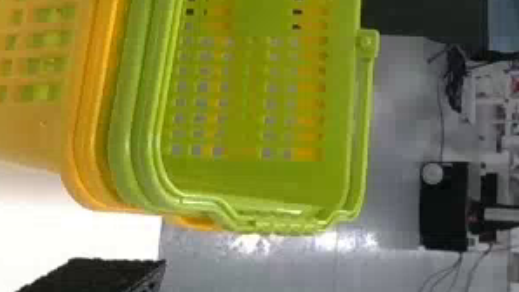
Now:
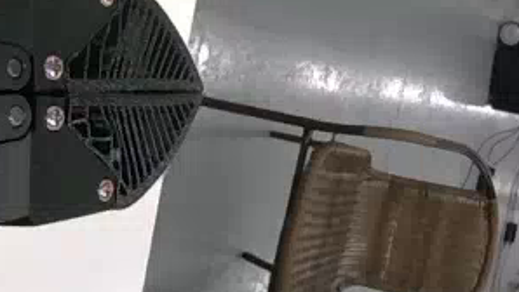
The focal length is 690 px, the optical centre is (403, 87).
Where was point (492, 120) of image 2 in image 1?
[427, 261]
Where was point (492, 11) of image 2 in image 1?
[411, 153]
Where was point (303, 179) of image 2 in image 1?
out of view
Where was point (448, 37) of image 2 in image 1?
[373, 187]
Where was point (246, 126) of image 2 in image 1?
out of view
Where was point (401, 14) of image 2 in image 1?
hidden
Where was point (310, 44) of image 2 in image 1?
hidden
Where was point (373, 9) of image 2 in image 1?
hidden
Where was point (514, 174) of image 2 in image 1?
out of view
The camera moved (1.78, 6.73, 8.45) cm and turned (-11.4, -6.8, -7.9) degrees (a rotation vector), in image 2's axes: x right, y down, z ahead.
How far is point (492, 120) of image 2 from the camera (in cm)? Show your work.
Same point in image 1: (427, 261)
Lens distortion: small
With the camera's turn undone = (427, 261) rotated by (11.4, 6.8, 7.9) degrees = (493, 129)
Shift in y = 129 - 120 = 9 px, too small to triangulate
Estimated depth ≈ 479.3 cm
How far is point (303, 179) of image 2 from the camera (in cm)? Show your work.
Same point in image 1: out of view, so can't triangulate
Estimated depth ≈ 148.8 cm
